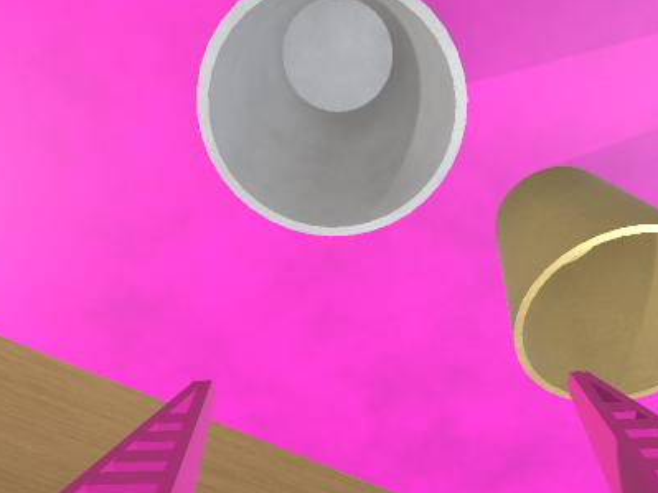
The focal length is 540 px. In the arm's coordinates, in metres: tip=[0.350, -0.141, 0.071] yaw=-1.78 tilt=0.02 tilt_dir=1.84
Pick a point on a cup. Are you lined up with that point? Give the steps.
Cup: pixel (332, 101)
Spot straight below the gripper: (368, 148)
Error right in the image ≈ -0.016 m
Error up in the image ≈ 0.023 m
Image right, in the arm's axes = (cos(yaw), sin(yaw)) = (cos(-1.78), sin(-1.78)) = (-0.208, -0.978)
Image up, in the arm's axes = (-sin(yaw), cos(yaw)) = (0.978, -0.208)
Move = error right * image right + error up * image up = -0.016 * (-0.208, -0.978) + 0.023 * (0.978, -0.208) = (0.026, 0.011) m
Goal = tip + move = (0.350, -0.141) + (0.026, 0.011) = (0.376, -0.130) m
Distance to move = sqrt(0.026^2 + 0.011^2) = 0.028 m
Lined up (within 0.02 m)? 0.028 >= 0.02, so no
